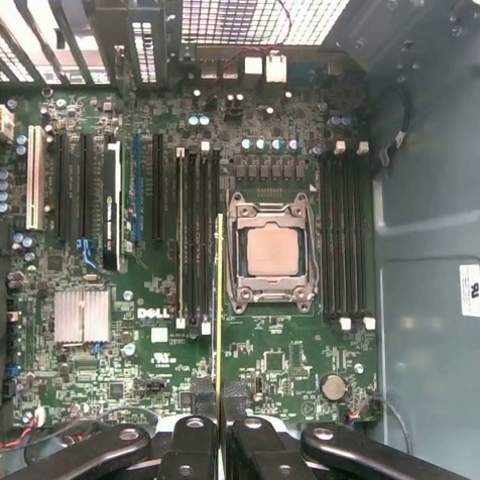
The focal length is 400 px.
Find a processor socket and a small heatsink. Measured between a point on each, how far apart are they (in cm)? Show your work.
Processor socket: pixel (271, 261), depth: about 33.5 cm
Small heatsink: pixel (82, 316), depth: about 32.4 cm
Offset across the image: about 16.2 cm
Depth offset = 33.5 - 32.4 = 1.1 cm
Distance = sqrt(offset across the image^2 + depth offset^2) = sqrt(16.2^2 + 1.1^2) = 16.2 cm
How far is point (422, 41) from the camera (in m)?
0.262
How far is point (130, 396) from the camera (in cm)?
33.1
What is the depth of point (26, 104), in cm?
34.3
